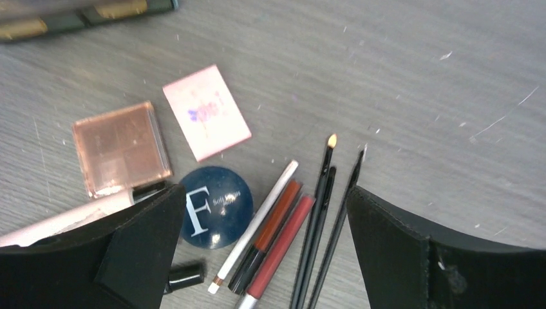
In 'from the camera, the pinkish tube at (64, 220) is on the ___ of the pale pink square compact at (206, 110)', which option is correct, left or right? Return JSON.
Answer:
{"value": "left"}
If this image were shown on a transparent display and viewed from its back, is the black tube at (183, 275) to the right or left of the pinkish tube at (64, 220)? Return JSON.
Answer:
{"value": "left"}
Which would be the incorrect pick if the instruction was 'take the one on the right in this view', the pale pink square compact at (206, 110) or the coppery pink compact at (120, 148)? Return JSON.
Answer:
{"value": "the coppery pink compact"}
